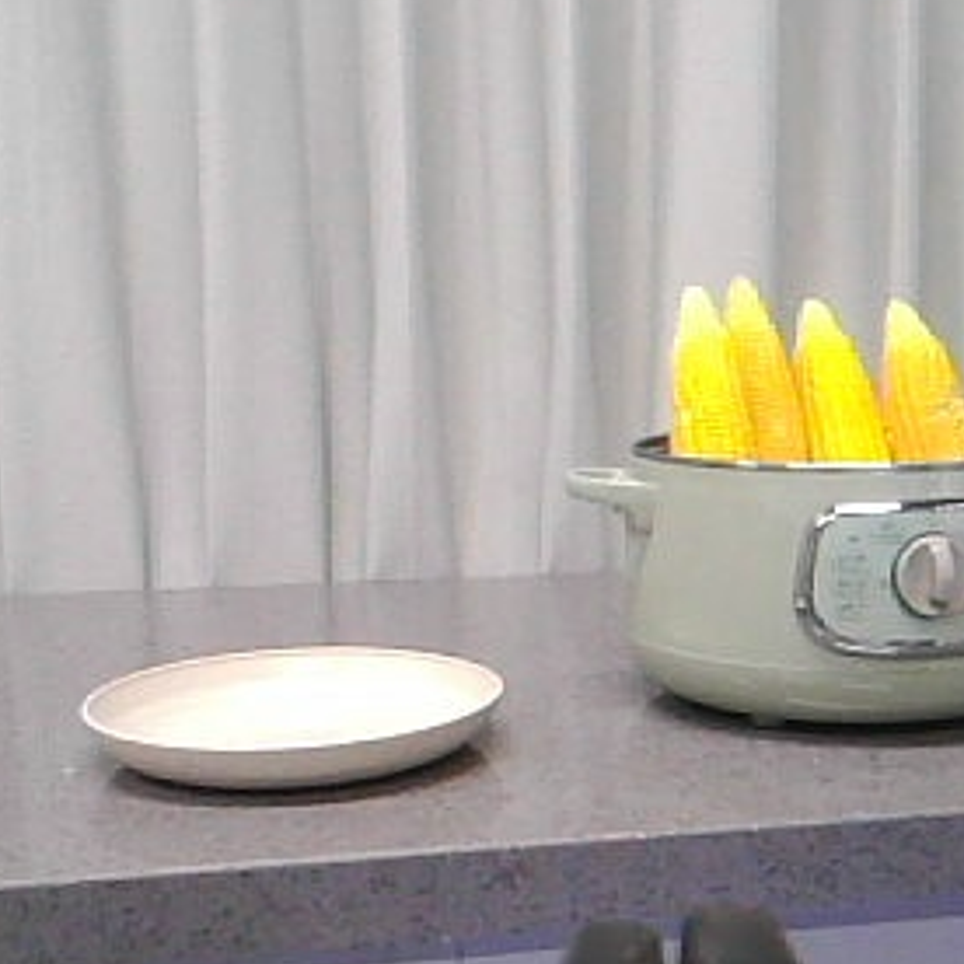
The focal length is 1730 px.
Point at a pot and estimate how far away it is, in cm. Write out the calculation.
Position in the image: (815, 592)
Edges: (845, 465), (850, 720)
Size in pixels = sqrt((850 - 845)^2 + (720 - 465)^2) = 255 px
True size: about 12.3 cm
Distance = focal length * true size / size in pixels = 1730 * 12.3 / 255 = 83.4 cm
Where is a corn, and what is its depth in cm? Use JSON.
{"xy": [923, 392], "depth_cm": 96.8}
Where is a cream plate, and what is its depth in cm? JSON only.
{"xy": [277, 714], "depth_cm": 87.3}
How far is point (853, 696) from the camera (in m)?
0.828
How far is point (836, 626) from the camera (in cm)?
81.3
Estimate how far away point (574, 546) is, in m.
1.336
